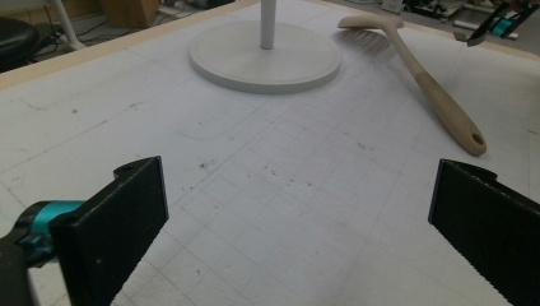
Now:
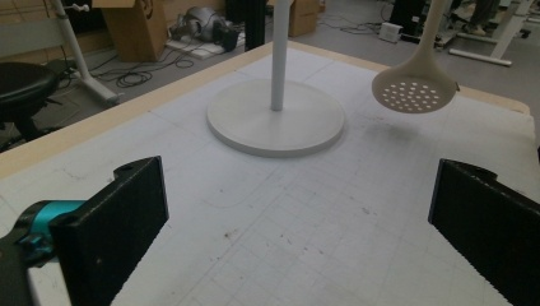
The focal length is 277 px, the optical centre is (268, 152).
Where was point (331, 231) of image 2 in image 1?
[322, 164]
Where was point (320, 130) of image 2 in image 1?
[314, 68]
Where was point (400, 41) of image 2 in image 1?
[403, 12]
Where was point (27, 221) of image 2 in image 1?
on the gripper
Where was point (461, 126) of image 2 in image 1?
[469, 72]
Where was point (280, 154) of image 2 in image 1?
[269, 90]
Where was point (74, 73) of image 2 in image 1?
[60, 37]
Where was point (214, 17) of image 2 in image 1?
out of view
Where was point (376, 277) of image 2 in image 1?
[371, 209]
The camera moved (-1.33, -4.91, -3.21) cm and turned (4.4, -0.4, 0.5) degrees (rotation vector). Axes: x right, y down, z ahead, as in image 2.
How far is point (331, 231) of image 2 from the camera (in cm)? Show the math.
In image 1: (322, 164)
Lens distortion: small
Without the rotation = (322, 164) rotated by (-4.4, 0.4, -0.5) degrees = (325, 185)
Parallax in y = 185 − 231 = -46 px
Pixels from centre = 185 − 152 = 33 px
Depth = (focal length × move down − pixels from centre × move ahead) ÷ parallax = (277 × (-4.91) − 33 × (-3.21)) ÷ (-46) = (-1360.07 − (-105.93)) ÷ (-46) = -1254.14 ÷ (-46) = 27.3 cm
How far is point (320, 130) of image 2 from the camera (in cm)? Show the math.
In image 1: (314, 68)
Lens distortion: small
Without the rotation = (314, 68) rotated by (-4.4, 0.4, -0.5) degrees = (314, 90)
Parallax in y = 90 − 130 = -40 px
Pixels from centre = 90 − 152 = -62 px
Depth = (focal length × move down − pixels from centre × move ahead) ÷ parallax = (277 × (-4.91) − (-62) × (-3.21)) ÷ (-40) = (-1360.07 − 199.02) ÷ (-40) = -1559.09 ÷ (-40) = 39.0 cm
